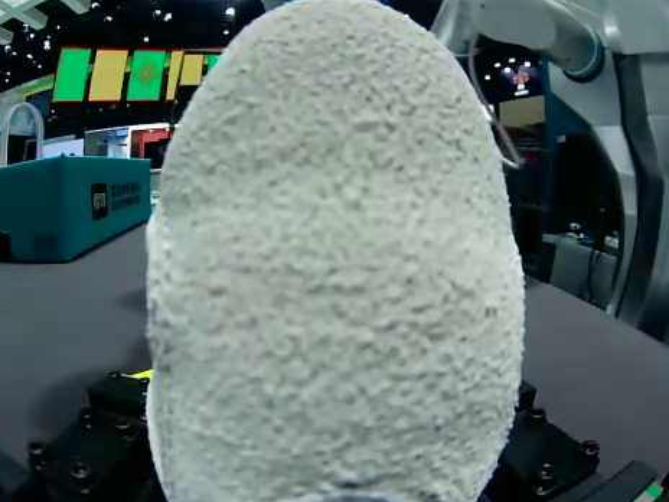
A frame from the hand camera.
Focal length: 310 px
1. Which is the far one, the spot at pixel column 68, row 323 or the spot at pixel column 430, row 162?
The spot at pixel column 68, row 323.
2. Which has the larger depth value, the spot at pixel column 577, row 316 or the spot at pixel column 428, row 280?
The spot at pixel column 577, row 316.
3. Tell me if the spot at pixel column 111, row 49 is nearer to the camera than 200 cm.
No.
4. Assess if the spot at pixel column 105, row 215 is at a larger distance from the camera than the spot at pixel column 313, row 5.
Yes.
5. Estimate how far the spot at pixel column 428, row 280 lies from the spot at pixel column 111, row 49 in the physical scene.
637.4 cm.
